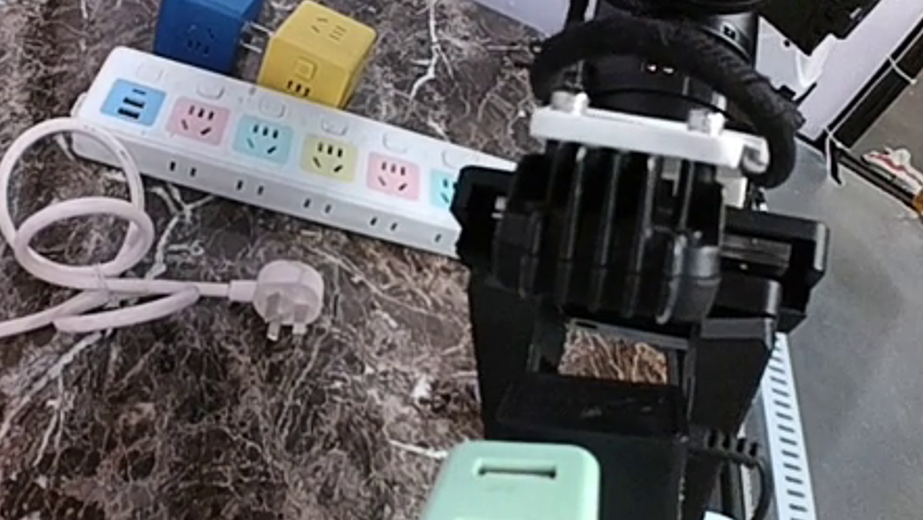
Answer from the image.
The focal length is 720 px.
Jaw opening for the plug @ column 289, row 289? (Unit: cm) Return JSON.
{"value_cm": 3.6}
So how far away from us is the dark blue socket cube in this picture? (Unit: cm) Return JSON.
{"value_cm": 43.0}
How far off is the plug @ column 289, row 289 from whoever took this picture? (Unit: cm) Return JSON.
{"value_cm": 35.3}
